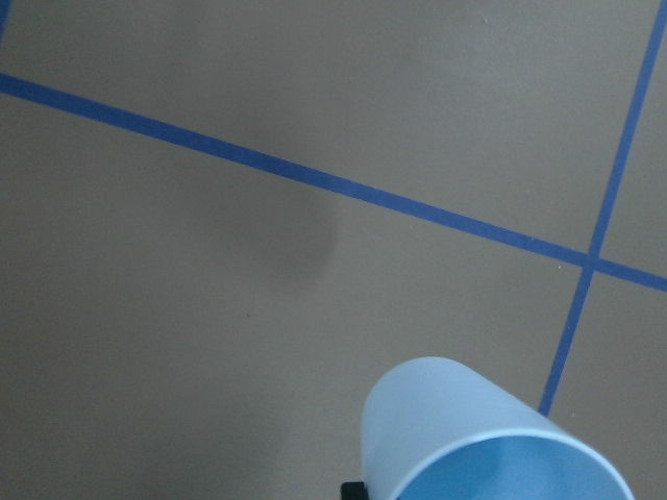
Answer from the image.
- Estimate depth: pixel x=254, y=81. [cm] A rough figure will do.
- 29cm
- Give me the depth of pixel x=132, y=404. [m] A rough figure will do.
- 0.29m
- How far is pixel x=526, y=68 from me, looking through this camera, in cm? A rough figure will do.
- 32cm
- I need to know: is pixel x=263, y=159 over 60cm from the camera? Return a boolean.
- false
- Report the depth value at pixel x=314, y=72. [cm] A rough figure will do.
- 29cm
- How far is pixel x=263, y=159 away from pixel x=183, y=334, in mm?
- 117mm
